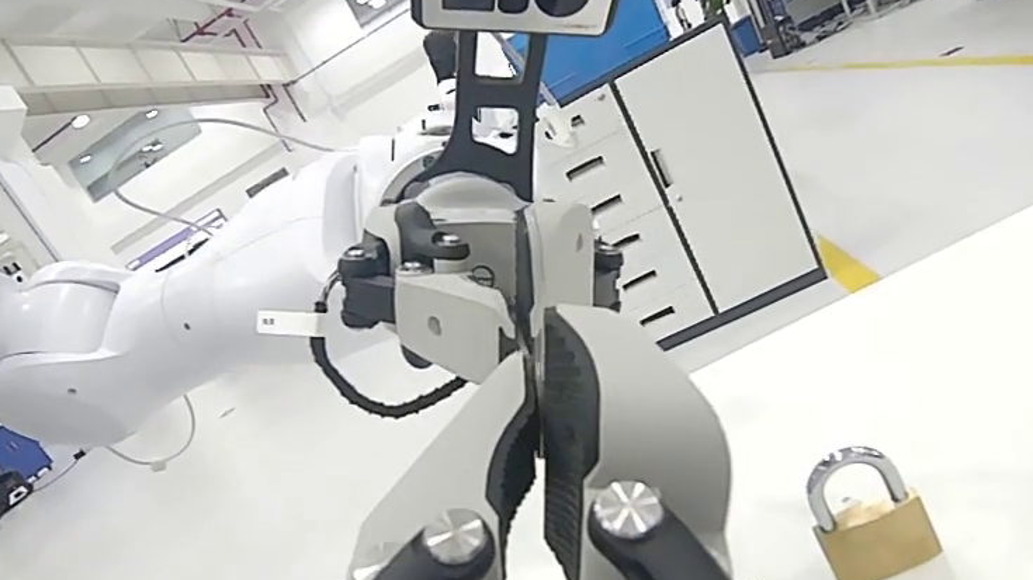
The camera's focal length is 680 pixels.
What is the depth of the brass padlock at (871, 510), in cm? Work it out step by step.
True size ≈ 4.2 cm
Edge pixels: (816, 534), (915, 493)
Size in pixels = sqrt((915 - 816)^2 + (534 - 493)^2) = 107 px
Distance from the camera = focal length * true size / size in pixels = 680 * 4.2 / 107 = 26.7 cm
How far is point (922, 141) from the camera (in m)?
2.852
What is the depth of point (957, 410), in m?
0.338
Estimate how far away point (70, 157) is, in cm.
571.1
